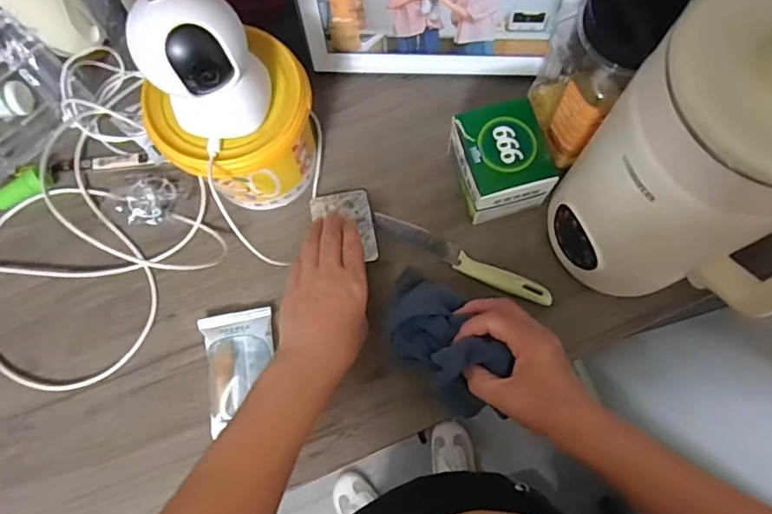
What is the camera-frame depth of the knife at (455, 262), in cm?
54.0
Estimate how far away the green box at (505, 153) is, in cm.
51.4
